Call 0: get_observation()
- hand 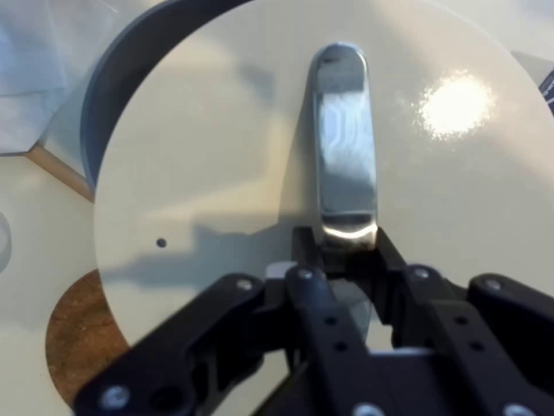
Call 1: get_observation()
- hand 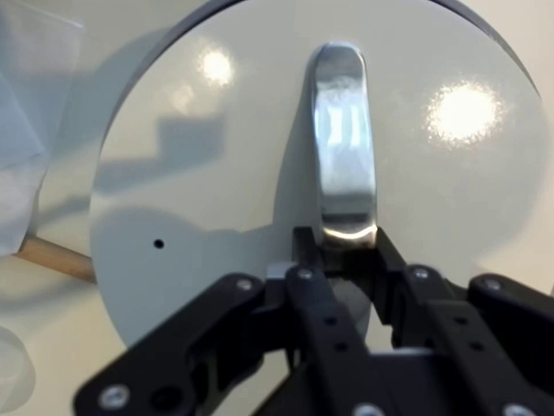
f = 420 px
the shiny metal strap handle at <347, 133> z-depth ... 6.3 in.
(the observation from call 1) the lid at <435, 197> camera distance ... 7.4 in.
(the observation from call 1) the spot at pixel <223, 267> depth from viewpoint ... 7.4 in.
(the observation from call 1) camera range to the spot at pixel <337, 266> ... 6.3 in.
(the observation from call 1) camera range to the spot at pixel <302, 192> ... 7.2 in.
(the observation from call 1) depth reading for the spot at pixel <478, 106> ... 7.1 in.
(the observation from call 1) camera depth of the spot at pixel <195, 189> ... 7.1 in.
